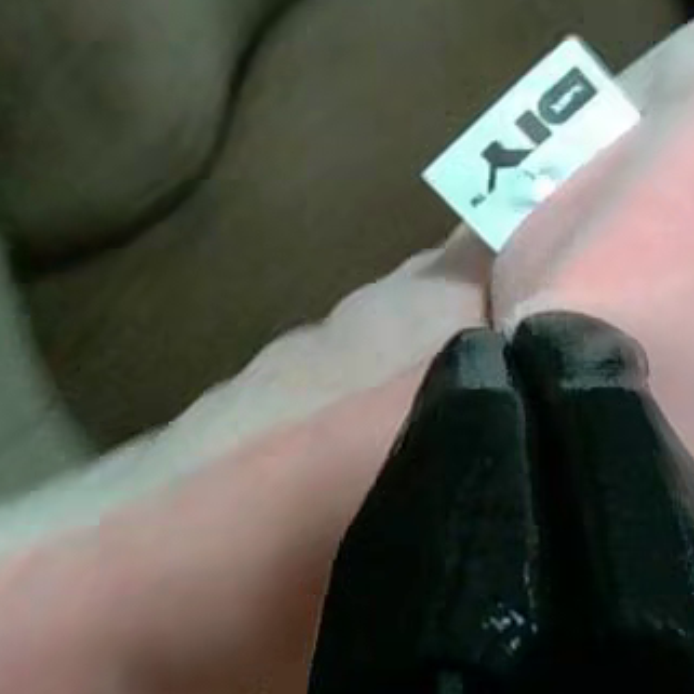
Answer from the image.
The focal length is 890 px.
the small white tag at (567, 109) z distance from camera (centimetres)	15.0
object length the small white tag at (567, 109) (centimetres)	3.5
